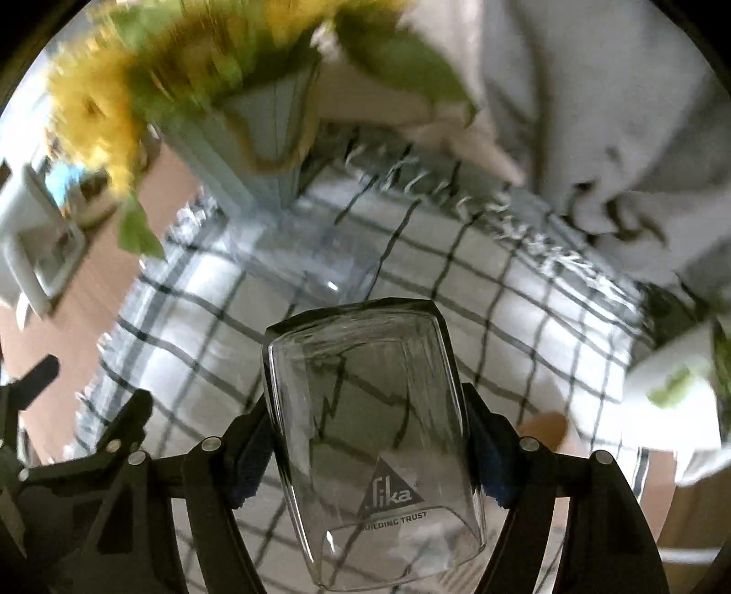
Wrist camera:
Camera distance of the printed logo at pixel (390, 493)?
82mm
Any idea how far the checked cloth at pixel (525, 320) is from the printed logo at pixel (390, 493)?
247mm
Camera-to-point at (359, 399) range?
93mm
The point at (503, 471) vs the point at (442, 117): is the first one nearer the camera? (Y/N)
Y
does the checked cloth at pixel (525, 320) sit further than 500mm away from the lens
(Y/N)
N
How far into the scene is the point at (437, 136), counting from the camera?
275mm
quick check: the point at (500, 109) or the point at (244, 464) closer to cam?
the point at (244, 464)
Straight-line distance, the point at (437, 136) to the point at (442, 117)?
28mm
